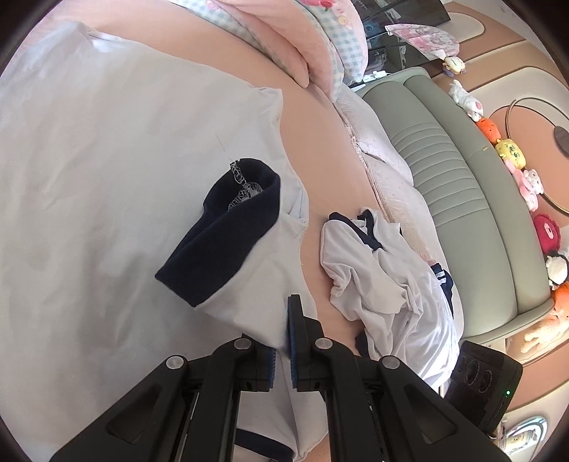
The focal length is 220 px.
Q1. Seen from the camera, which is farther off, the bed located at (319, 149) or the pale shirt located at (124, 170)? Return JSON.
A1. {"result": "bed"}

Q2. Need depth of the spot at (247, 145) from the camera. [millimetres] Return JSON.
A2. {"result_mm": 205}

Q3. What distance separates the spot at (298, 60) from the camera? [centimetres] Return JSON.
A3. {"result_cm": 45.3}

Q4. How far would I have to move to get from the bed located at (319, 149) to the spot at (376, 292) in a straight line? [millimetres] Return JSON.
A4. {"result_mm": 284}

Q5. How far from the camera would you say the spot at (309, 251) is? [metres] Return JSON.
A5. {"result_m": 0.233}

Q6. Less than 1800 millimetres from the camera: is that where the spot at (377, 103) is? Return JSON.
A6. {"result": true}

